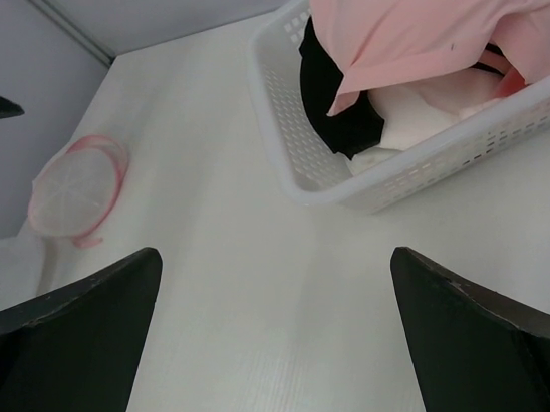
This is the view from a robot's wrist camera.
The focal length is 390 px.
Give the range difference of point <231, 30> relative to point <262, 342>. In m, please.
0.301
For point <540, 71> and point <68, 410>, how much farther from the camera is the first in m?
0.144
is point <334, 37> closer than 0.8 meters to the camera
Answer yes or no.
yes
